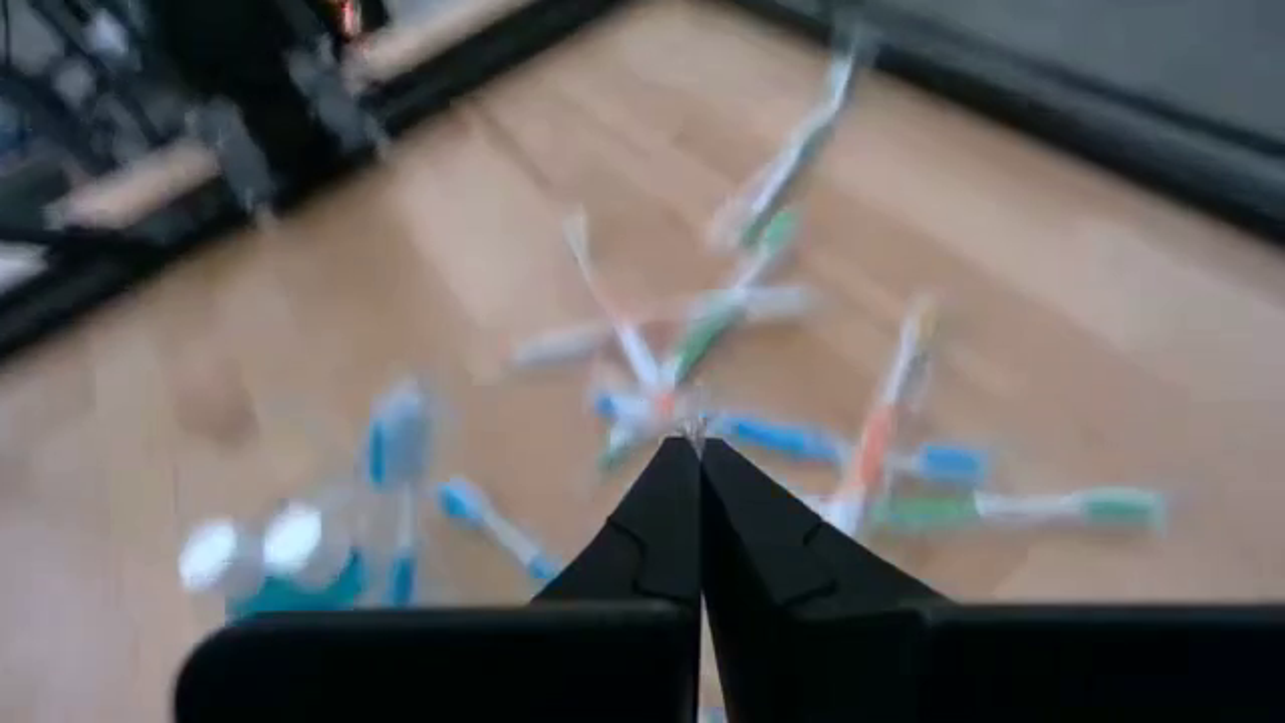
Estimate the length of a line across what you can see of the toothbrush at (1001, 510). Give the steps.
Real size ~ 11.5 cm
Endpoints: (872, 513), (1163, 508)
Apparent size = sqrt((1163 - 872)**2 + (513 - 508)**2) = 291 px
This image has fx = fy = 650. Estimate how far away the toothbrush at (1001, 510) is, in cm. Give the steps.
Depth = focal length * real size / apparent size = 650 * 11.5 / 291 = 25.7 cm
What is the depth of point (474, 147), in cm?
51.8
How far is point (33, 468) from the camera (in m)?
0.412
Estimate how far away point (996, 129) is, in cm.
41.0
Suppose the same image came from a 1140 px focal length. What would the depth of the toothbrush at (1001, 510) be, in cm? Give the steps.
Depth = focal length * real size / apparent size = 1140 * 11.5 / 291 = 45.1 cm
